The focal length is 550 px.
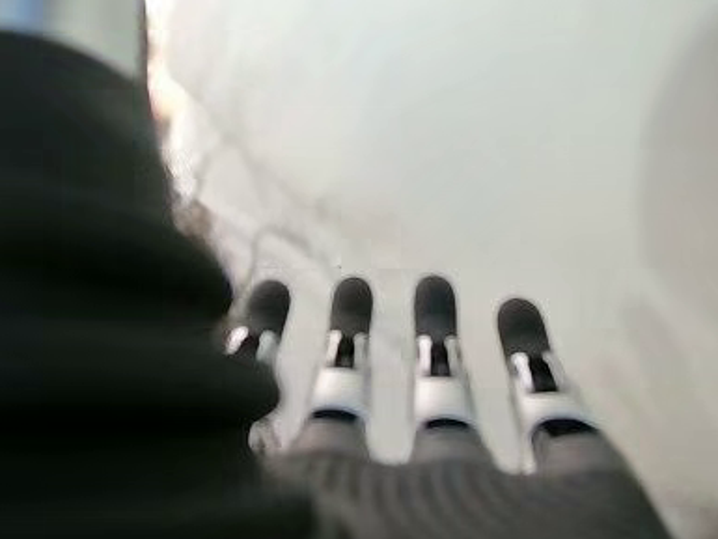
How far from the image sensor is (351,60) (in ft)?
1.593

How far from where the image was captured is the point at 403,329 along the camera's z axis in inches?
20.23

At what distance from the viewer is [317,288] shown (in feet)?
2.136

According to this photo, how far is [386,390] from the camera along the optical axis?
531mm

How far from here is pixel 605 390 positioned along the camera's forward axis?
1.187ft
